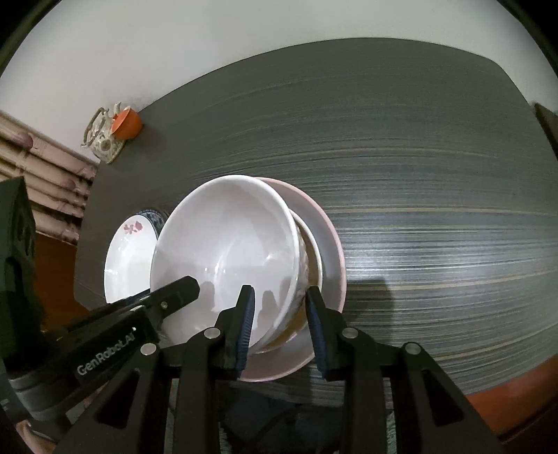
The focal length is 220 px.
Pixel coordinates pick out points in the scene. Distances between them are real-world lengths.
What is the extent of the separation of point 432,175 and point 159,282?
30.8 centimetres

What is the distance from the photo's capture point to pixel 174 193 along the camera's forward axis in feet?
1.08

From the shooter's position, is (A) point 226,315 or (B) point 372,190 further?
(B) point 372,190

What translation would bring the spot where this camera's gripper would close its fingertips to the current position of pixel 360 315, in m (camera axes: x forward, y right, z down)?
(0.075, 0.085, 0.049)

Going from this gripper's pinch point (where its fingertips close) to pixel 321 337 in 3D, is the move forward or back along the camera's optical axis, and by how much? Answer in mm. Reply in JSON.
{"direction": "back", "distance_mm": 53}

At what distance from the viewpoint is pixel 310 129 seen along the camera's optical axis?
268 millimetres

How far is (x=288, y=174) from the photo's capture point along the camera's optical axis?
0.27m

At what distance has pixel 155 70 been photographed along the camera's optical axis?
342mm

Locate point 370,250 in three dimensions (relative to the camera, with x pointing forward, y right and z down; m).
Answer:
(0.210, 0.096, 0.017)

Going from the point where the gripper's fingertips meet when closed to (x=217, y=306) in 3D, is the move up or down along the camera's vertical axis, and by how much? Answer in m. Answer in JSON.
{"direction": "down", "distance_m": 0.025}

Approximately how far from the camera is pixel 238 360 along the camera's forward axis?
0.221ft

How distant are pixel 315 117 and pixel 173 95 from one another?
16.23 inches

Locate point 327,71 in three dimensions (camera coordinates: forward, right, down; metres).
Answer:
(0.283, 0.082, -0.281)

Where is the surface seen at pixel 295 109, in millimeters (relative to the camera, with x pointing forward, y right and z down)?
(285, 24, -190)

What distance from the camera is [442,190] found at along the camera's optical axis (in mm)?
195

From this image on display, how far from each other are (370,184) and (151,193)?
1.225 ft

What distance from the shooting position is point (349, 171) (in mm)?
239

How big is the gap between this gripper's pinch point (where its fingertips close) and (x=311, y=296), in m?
0.03

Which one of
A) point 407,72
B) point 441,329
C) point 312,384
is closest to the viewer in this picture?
point 441,329

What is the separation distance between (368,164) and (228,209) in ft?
0.57

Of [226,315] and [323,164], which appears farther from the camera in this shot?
[323,164]

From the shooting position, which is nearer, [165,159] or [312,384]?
[312,384]

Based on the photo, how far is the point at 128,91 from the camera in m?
0.38

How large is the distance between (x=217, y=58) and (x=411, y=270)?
53.3 centimetres

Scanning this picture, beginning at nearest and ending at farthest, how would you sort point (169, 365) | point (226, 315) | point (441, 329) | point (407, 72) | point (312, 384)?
point (169, 365)
point (226, 315)
point (441, 329)
point (312, 384)
point (407, 72)

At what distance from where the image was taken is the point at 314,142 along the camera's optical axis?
0.861 feet

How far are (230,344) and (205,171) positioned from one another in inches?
11.67
